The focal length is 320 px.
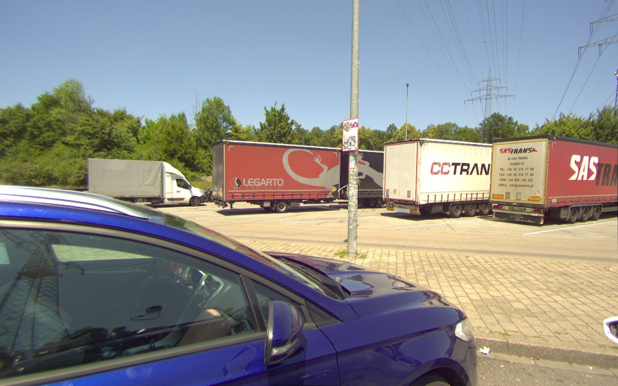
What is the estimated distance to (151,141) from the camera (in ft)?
139

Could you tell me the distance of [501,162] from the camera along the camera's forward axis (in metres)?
15.8

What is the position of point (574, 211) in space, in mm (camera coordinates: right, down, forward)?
(13456, 797, 16211)

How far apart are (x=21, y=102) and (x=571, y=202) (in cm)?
6123

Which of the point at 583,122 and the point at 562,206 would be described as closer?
the point at 562,206

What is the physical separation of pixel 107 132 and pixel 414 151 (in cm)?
3589

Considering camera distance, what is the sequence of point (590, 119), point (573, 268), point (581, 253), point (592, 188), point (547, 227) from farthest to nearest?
point (590, 119), point (592, 188), point (547, 227), point (581, 253), point (573, 268)

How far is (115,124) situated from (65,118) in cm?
866

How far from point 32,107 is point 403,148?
49.6 m

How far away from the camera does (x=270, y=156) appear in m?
18.6

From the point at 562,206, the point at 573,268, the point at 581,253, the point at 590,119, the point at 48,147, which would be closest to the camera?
the point at 573,268

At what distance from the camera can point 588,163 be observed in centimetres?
1650

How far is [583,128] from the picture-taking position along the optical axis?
1411 inches

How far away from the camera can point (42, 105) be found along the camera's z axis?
50.6m

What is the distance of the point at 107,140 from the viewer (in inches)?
1440

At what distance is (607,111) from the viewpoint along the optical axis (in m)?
36.1

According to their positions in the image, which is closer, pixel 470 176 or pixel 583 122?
pixel 470 176

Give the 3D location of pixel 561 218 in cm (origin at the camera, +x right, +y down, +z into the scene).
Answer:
(1258, 112, 1591)

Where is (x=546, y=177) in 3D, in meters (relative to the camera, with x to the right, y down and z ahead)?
(10.72, -0.79, 14.43)

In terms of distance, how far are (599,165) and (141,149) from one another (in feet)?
139

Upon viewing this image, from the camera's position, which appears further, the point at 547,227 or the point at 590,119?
the point at 590,119

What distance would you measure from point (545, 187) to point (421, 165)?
214 inches

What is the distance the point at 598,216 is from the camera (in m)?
17.2
